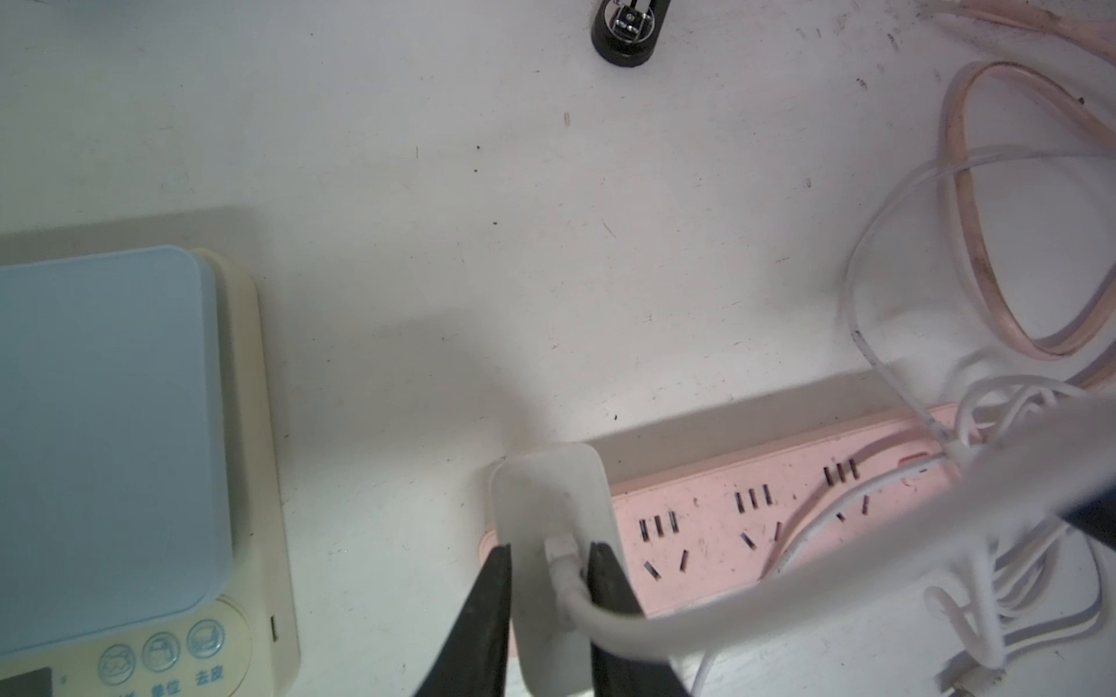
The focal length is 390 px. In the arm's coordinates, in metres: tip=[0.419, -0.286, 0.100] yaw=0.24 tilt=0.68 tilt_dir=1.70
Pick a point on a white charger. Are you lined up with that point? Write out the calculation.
White charger: at (544, 494)
Where the gripper would land if lowered vertically: (551, 564)
Offset right in the picture ~ -0.002 m
Offset up in the picture ~ 0.015 m
Picture right, in the arm's axes = (cos(yaw), sin(yaw)) = (cos(0.24), sin(0.24)) = (0.971, 0.238)
Picture up, in the arm's axes = (-sin(yaw), cos(yaw)) = (-0.238, 0.971)
Move = offset right * picture right + offset up * picture up = -0.002 * (0.971, 0.238) + 0.015 * (-0.238, 0.971) = (-0.006, 0.014) m
Target = tip + move = (0.419, -0.286) + (-0.006, 0.014) = (0.413, -0.272) m
Length of the move = sqrt((-0.006)**2 + 0.014**2) = 0.015 m
Lined up (within 0.02 m)? 0.015 < 0.02, so yes
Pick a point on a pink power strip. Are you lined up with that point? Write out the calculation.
Pink power strip: at (754, 543)
Where the gripper would land if lowered vertically: (551, 564)
Offset right in the picture ~ 0.089 m
Offset up in the picture ~ -0.012 m (measured in the arm's xy plane; from this camera angle, the point appears above the landing spot)
Picture right, in the arm's axes = (cos(yaw), sin(yaw)) = (cos(0.24), sin(0.24)) = (0.971, 0.238)
Picture up, in the arm's axes = (-sin(yaw), cos(yaw)) = (-0.238, 0.971)
Move = offset right * picture right + offset up * picture up = 0.089 * (0.971, 0.238) + (-0.012) * (-0.238, 0.971) = (0.089, 0.010) m
Target = tip + move = (0.419, -0.286) + (0.089, 0.010) = (0.508, -0.276) m
Length of the move = sqrt(0.089**2 + 0.010**2) = 0.090 m
Lined up (within 0.02 m)? 0.090 >= 0.02, so no
